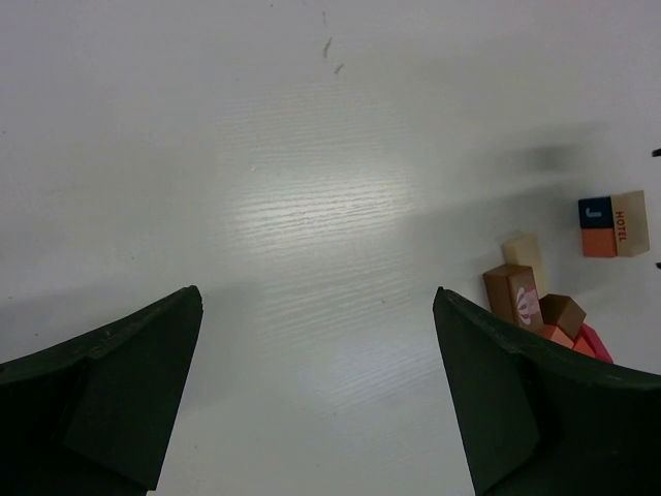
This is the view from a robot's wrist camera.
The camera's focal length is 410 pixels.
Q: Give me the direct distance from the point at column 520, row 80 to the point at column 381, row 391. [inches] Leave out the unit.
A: 12.1
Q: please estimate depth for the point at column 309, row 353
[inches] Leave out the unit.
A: 11.6
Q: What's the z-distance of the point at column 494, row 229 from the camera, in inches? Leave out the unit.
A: 14.3
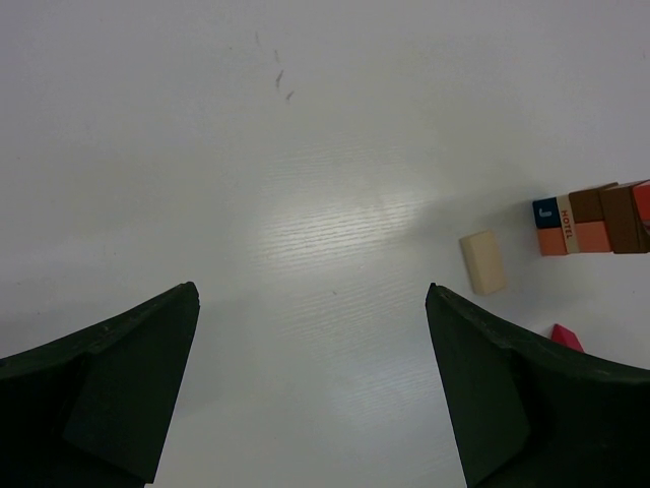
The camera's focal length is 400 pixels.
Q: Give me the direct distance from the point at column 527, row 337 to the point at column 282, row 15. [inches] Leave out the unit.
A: 14.1
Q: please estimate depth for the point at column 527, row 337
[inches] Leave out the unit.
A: 3.7
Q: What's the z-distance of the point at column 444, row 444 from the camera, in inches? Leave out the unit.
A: 15.0
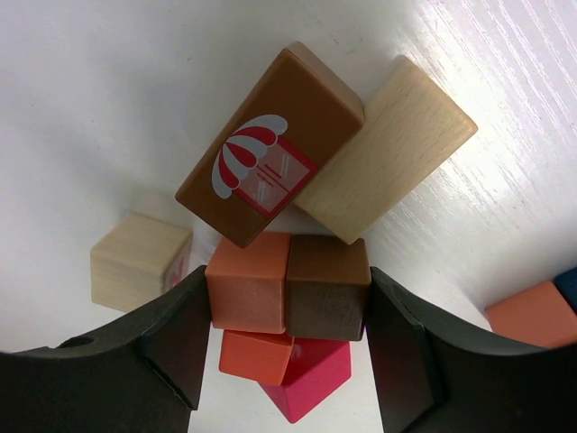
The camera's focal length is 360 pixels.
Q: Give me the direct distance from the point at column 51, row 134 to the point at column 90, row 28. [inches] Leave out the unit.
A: 1.9
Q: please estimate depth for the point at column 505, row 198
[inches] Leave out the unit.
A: 5.2
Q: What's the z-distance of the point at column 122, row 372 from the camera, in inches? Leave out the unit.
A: 2.5
